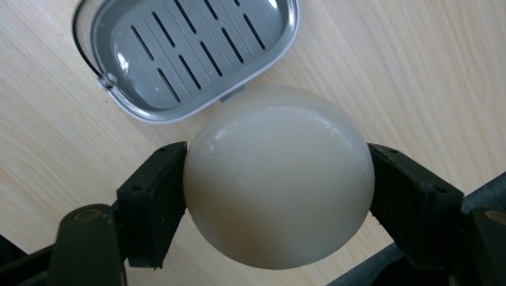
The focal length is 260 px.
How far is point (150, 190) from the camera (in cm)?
6.7
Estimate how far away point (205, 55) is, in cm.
18.5
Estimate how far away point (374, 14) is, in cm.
21.0
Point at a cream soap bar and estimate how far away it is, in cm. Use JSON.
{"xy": [279, 175], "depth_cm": 7.9}
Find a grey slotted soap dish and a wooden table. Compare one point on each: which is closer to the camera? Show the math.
Grey slotted soap dish: pixel (191, 53), depth ≈ 18.3 cm
Wooden table: pixel (418, 78), depth ≈ 23.2 cm
Comparison: 18.3 < 23.2
Answer: grey slotted soap dish
